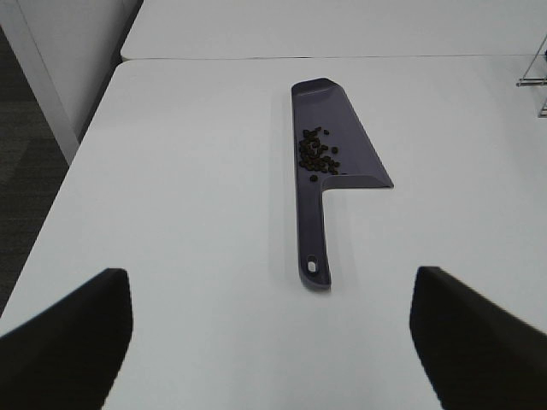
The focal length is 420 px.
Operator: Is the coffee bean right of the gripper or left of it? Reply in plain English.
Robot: My answer: right.
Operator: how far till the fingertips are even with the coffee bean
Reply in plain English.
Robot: The coffee bean: 16.6in.
